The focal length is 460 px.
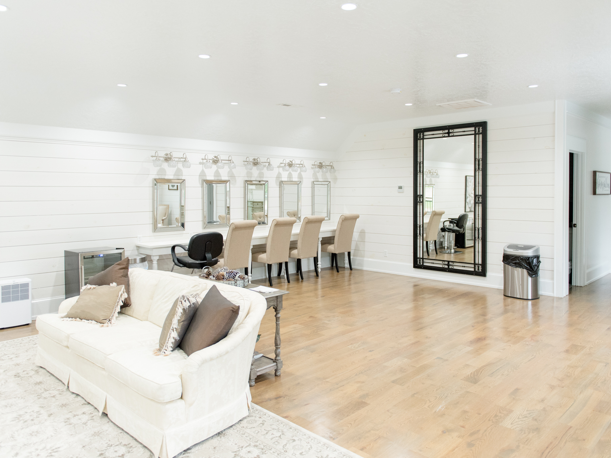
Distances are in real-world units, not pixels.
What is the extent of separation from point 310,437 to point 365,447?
31 centimetres

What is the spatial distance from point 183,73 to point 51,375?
114 inches

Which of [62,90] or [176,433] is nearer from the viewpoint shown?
[176,433]

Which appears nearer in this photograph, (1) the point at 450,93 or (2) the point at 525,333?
(2) the point at 525,333

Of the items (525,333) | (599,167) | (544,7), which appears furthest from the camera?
(599,167)

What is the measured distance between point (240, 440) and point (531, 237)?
513 centimetres

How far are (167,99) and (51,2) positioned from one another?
272 cm

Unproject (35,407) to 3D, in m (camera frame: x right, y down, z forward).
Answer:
(-1.75, 1.15, 2.95)

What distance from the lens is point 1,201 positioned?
4.86 meters

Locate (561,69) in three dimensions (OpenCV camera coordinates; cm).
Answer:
(246, -153, 438)

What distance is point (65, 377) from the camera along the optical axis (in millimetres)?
3237

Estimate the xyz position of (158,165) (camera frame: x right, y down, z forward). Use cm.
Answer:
(-199, -86, 617)

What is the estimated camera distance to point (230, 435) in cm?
259

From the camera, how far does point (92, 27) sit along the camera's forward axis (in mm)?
3178

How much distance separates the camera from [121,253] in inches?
213

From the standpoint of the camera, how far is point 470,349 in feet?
13.3

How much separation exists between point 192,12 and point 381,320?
3.50m

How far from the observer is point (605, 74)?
4.55 metres

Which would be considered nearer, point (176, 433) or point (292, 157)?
point (176, 433)

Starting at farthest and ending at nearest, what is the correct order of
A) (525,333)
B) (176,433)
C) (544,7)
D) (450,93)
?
(450,93)
(525,333)
(544,7)
(176,433)

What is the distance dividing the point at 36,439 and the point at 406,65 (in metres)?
3.98

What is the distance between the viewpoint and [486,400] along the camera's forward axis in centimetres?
304

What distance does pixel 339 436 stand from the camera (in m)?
2.59
